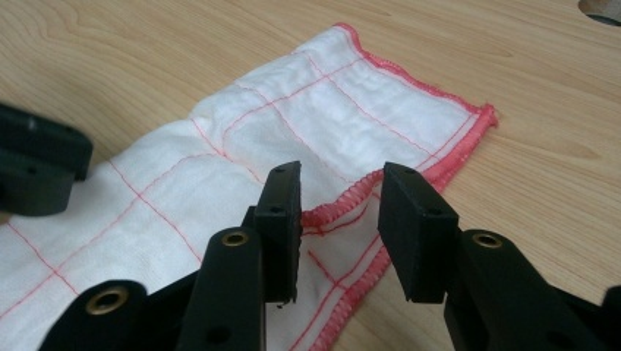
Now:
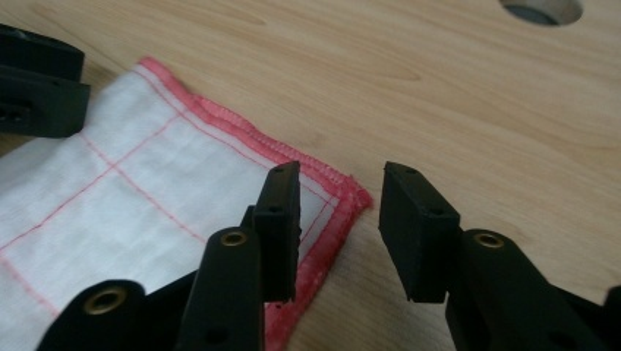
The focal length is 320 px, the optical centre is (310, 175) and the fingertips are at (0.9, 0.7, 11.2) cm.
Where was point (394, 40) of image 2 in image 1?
[491, 30]
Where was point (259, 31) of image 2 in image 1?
[386, 19]
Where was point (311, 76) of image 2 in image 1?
[427, 49]
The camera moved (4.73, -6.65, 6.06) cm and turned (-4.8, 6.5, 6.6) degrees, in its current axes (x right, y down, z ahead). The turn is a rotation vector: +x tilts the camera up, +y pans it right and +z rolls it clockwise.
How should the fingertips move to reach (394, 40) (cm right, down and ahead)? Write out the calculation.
Match in image 1: (491, 30)
Lens distortion: small
With the camera's turn undone = (491, 30) rotated by (4.8, -6.5, -6.6) degrees = (434, -13)
Parallax in y = -13 - 40 = -53 px
Pixels from centre = -13 - 175 = -188 px
Depth = (focal length * move down - pixels from centre * move ahead) / parallax = (320 * (-6.65) - (-188) * 6.06) / (-53) = (-2128 - (-1139.28)) / (-53) = -988.72 / (-53) = 18.7 cm
Right of the camera = (x - centre x) * depth / focal length = (394 - 310) * 18.7 / 320 = 4.9 cm
Down from the camera = (y - centre y) * depth / focal length = (40 - 175) * 18.7 / 320 = -7.9 cm
Offset = (right, down, depth) - fingertips = (4.9, -7.9, 18.7) - (0.9, 0.7, 11.2) = (4.0, -8.6, 7.5) cm
Between the fingers? no
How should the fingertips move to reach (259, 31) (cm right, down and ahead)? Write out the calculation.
Match in image 1: (386, 19)
Lens distortion: small
With the camera's turn undone = (386, 19) rotated by (4.8, -6.5, -6.6) degrees = (331, -18)
Parallax in x = 331 - 259 = 72 px
Pixels from centre = 331 - 310 = 21 px
Depth = (focal length * move right - pixels from centre * move ahead) / parallax = (320 * 4.73 - 21 * 6.06) / 72 = (1513.6 - 127.26) / 72 = 1386.34 / 72 = 19.3 cm
Right of the camera = (x - centre x) * depth / focal length = (259 - 310) * 19.3 / 320 = -3.1 cm
Down from the camera = (y - centre y) * depth / focal length = (31 - 175) * 19.3 / 320 = -8.7 cm
Offset = (right, down, depth) - fingertips = (-3.1, -8.7, 19.3) - (0.9, 0.7, 11.2) = (-4.0, -9.4, 8.1) cm
Between the fingers? no
